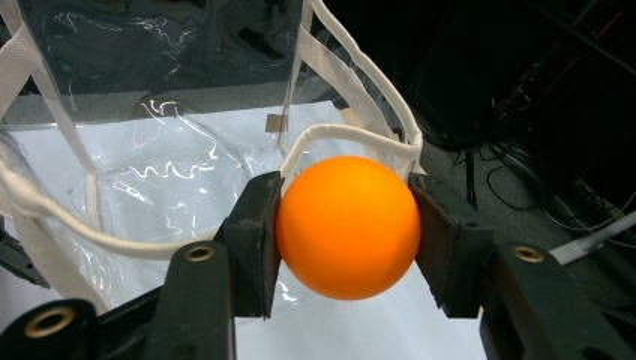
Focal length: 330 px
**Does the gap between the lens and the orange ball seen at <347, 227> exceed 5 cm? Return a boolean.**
True

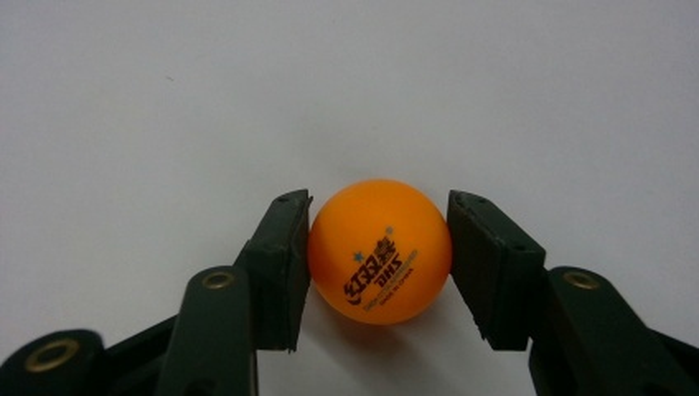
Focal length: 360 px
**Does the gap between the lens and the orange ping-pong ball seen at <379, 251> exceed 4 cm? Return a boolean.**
True

